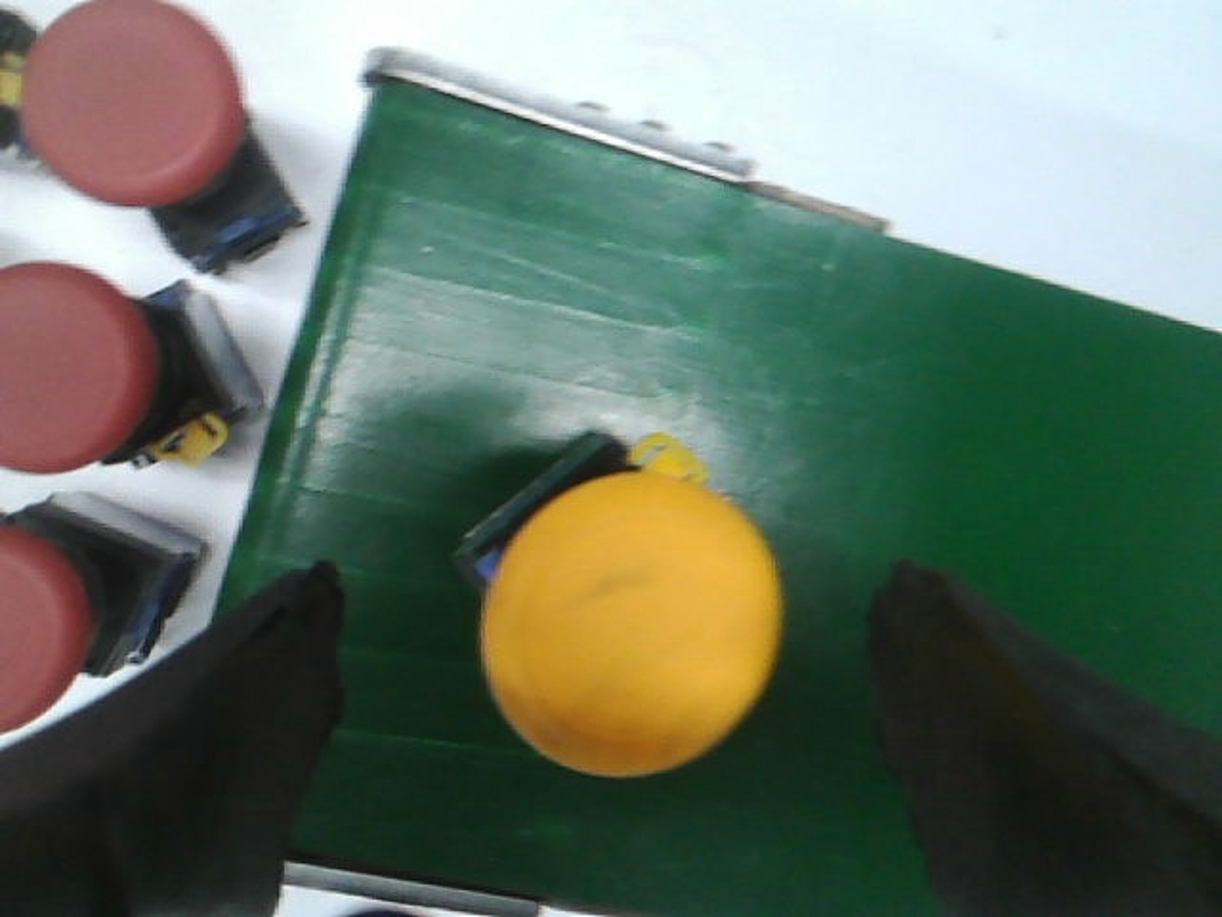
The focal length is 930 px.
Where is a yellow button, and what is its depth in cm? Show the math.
Position in the image: (634, 602)
Endpoints: (631, 472), (631, 774)
Size in the image = 774 − 472 = 302 px
Physical size ≈ 3.9 cm
Depth = focal length × physical size / size in the image = 930 × 3.9 / 302 = 12.0 cm
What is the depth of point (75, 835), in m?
0.07
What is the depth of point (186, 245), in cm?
21.2
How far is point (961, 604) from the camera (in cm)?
10.0
